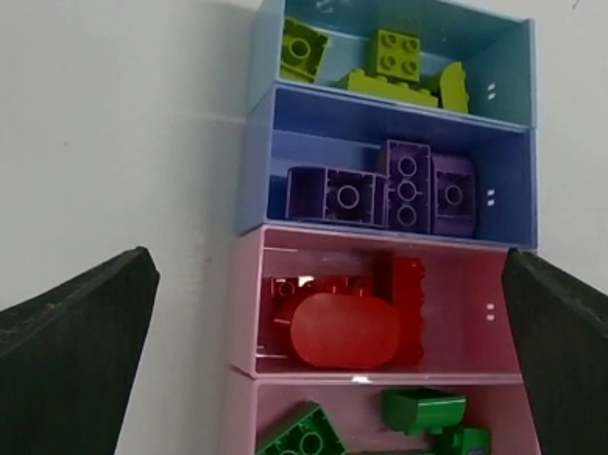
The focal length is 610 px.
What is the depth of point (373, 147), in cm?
41.0
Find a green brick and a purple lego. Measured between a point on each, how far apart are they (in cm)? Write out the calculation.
Green brick: at (304, 444), depth ≈ 34.5 cm
Purple lego: at (332, 195), depth ≈ 35.4 cm
Gap across the image ≈ 14.2 cm
Depth gap = 35.4 - 34.5 = 0.9 cm
Distance = √(gap across the image² + depth gap²) = √(14.2² + 0.9²) = 14.2 cm
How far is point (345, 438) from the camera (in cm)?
36.7
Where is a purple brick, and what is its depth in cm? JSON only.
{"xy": [404, 162], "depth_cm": 39.9}
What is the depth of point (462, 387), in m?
0.39
